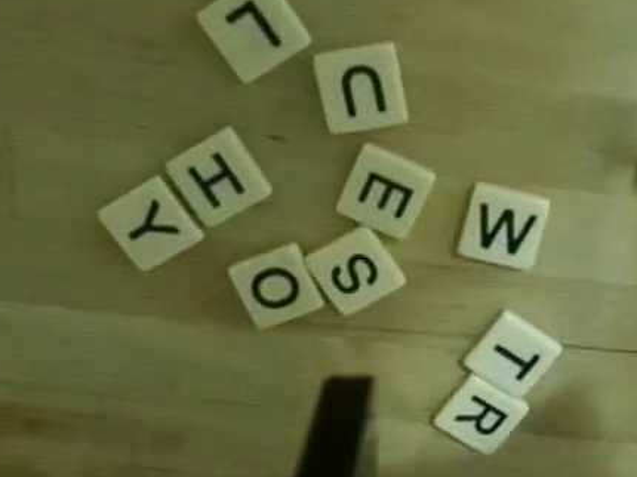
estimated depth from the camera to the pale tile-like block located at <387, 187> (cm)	25.8
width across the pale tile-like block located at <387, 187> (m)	0.019
